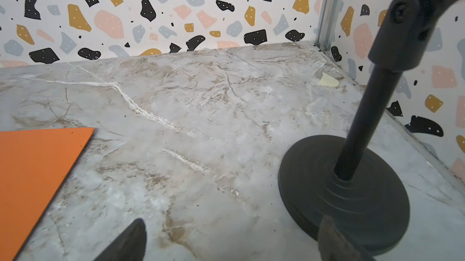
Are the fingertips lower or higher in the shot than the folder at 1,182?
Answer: lower
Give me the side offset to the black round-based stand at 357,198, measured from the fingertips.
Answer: 4 inches right
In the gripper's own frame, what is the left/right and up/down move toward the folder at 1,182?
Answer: 10 inches left, then 3 inches down
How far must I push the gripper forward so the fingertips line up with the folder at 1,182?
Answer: 4 inches
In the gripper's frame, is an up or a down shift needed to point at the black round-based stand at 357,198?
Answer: down
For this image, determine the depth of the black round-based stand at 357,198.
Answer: 7 inches
